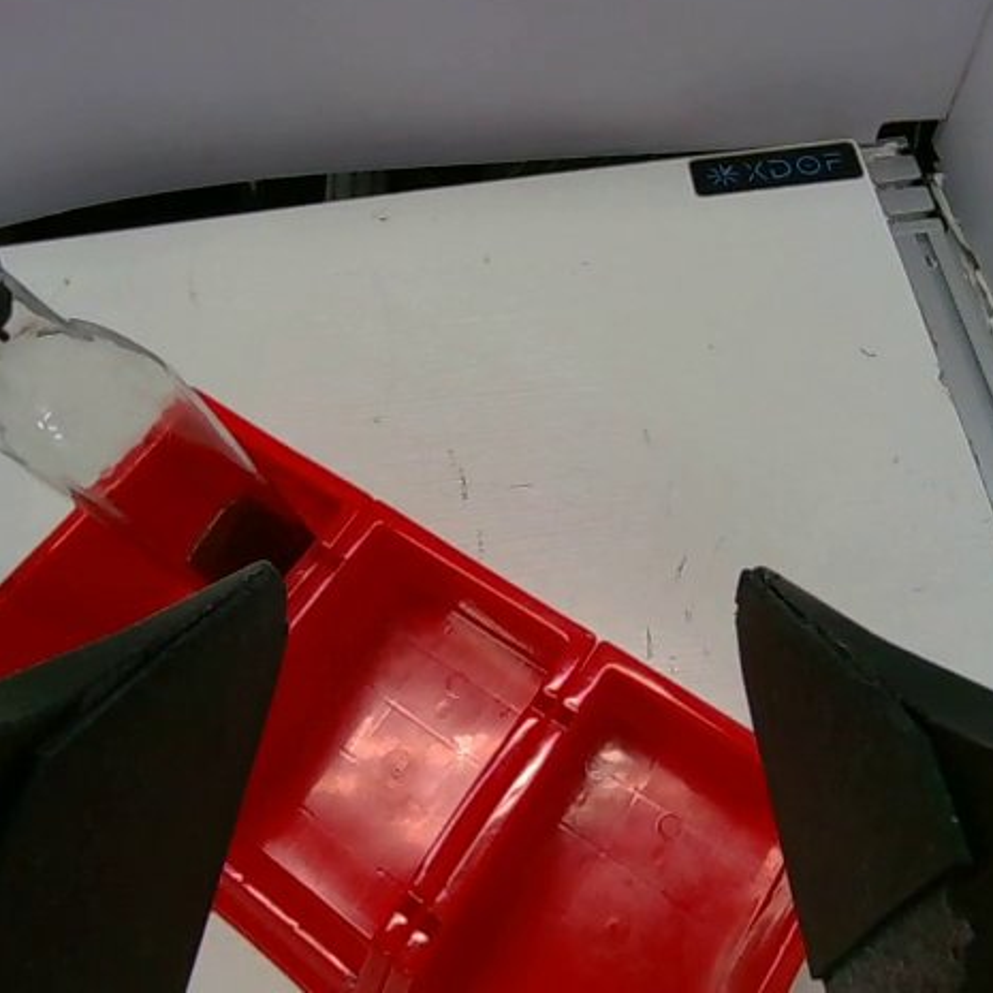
Tell me if the red tray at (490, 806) is further right than the fingers. -> No
How far must I push the gripper forward so the fingertips line up with the red tray in cm? -> Approx. 2.6 centimeters
